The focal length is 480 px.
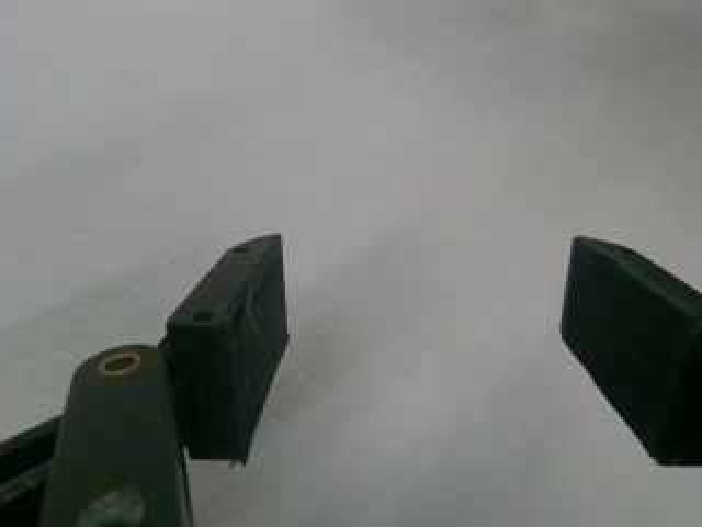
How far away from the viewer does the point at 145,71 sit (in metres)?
0.167

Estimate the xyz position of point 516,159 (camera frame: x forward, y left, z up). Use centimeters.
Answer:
(19.6, -7.0, 4.4)

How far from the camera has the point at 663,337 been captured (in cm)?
7.1

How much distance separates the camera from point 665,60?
0.264m

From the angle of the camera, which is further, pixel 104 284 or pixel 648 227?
pixel 648 227

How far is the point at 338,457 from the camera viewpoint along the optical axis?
128 millimetres

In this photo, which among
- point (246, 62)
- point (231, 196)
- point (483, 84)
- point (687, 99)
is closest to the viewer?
point (231, 196)

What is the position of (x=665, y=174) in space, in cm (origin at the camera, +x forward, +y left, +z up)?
(21.8, -15.1, 4.3)

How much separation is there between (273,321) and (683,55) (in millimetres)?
310

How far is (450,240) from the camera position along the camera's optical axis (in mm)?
169

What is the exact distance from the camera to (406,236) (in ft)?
0.540

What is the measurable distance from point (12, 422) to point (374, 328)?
9.3 cm

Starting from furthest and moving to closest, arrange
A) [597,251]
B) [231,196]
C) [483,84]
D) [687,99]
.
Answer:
[687,99] > [483,84] > [231,196] > [597,251]

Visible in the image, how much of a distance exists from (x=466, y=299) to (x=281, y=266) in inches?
3.13

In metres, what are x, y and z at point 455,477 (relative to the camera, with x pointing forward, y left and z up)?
(0.133, -0.030, -0.060)

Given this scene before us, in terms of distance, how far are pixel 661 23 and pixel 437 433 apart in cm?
29.7

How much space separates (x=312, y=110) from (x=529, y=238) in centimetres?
9.5

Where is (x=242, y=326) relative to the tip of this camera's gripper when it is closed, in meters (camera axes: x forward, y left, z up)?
(-0.036, 0.033, -0.008)

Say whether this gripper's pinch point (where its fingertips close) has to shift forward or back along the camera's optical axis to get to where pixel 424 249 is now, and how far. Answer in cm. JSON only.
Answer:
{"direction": "forward", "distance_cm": 5.3}

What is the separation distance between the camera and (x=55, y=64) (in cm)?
15.9

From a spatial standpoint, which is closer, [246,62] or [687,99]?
[246,62]

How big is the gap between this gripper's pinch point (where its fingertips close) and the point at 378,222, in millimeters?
56

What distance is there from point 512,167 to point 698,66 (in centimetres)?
18.0

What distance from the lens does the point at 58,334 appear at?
12.4cm

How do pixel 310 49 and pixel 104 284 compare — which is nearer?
pixel 104 284

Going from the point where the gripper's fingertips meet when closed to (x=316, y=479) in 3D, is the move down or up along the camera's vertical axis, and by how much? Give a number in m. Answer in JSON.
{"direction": "down", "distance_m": 0.054}

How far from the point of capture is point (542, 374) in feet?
0.506
